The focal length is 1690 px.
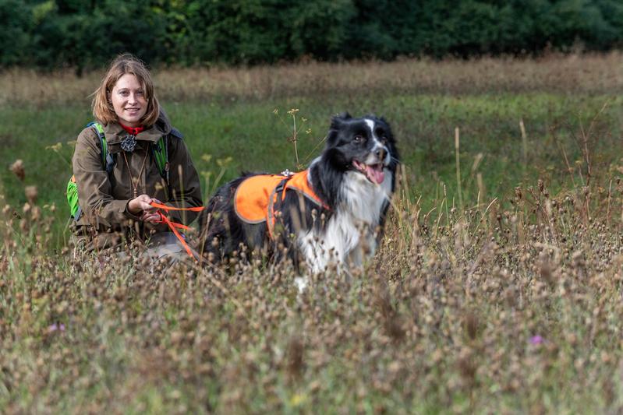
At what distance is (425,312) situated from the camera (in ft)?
20.7

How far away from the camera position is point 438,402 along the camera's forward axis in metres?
5.01

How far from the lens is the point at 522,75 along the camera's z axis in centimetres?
3425

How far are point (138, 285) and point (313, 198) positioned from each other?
2258 millimetres

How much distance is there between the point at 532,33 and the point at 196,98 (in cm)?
4461

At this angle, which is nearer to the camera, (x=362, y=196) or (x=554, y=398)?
(x=554, y=398)

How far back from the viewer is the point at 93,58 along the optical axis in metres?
49.0

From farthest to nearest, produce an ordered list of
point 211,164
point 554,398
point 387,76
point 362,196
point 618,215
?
point 387,76 → point 211,164 → point 618,215 → point 362,196 → point 554,398

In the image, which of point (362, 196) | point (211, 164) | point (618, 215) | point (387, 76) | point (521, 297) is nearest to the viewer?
point (521, 297)

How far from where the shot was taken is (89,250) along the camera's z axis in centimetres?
940

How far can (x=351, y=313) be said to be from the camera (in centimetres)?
635

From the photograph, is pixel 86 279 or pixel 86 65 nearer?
pixel 86 279

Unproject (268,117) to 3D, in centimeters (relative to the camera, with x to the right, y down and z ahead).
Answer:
(-61, -129, 2411)

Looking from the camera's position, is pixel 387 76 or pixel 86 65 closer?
pixel 387 76

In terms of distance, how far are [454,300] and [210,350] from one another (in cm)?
119

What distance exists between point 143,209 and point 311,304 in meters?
2.63

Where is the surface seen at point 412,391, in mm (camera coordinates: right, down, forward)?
(296, 542, 4988)

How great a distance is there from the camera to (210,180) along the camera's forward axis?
714 inches

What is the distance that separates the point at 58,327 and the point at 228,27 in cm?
4881

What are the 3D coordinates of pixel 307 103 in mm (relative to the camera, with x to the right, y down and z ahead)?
(-59, -1592, 25797)

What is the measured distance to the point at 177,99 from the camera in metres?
28.9

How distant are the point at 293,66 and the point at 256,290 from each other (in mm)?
32028

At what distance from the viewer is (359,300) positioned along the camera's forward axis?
22.4 ft
